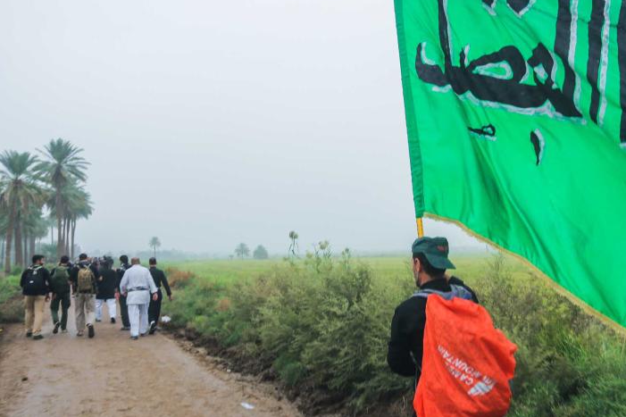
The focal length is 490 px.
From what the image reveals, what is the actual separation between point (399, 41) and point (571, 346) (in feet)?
11.9

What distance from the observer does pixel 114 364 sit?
867 cm

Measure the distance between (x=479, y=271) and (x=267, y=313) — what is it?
355 centimetres

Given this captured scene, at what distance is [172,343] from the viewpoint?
36.2ft

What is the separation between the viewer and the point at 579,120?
2627 millimetres

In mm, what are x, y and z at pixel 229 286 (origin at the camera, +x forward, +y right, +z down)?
(16114, -2621, 2498)

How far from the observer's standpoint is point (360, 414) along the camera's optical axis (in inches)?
225

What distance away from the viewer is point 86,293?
12.3 m

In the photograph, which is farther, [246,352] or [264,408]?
[246,352]

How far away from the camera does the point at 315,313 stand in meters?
7.38

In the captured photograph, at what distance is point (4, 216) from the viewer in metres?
54.5

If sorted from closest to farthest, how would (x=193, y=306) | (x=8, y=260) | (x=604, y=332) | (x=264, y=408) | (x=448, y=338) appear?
1. (x=448, y=338)
2. (x=604, y=332)
3. (x=264, y=408)
4. (x=193, y=306)
5. (x=8, y=260)

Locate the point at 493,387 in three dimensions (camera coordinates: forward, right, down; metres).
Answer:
(2.18, 0.83, 0.82)

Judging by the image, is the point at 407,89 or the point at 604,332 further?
the point at 604,332

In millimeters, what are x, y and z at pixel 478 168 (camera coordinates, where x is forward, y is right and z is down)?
(2898, 1003, -241)

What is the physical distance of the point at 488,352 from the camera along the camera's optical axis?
2171mm

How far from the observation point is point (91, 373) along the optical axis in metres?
7.99

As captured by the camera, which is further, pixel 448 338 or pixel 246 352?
pixel 246 352

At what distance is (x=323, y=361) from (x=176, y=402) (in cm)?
193

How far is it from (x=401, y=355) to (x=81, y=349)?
9157 mm

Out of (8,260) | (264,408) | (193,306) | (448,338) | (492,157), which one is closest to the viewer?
(448,338)

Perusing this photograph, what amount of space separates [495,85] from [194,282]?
72.7 feet

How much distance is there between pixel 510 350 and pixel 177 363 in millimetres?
7652
